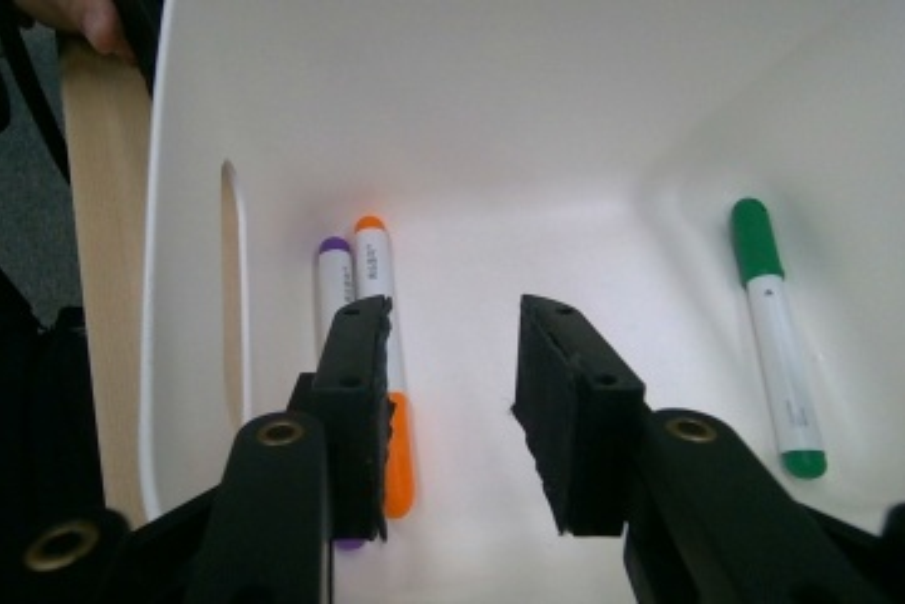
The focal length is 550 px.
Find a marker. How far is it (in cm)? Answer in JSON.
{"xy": [800, 441], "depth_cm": 22.4}
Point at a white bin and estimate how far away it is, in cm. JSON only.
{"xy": [551, 132], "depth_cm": 23.7}
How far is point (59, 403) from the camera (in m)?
0.304
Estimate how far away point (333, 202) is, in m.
0.248
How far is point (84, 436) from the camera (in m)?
0.295
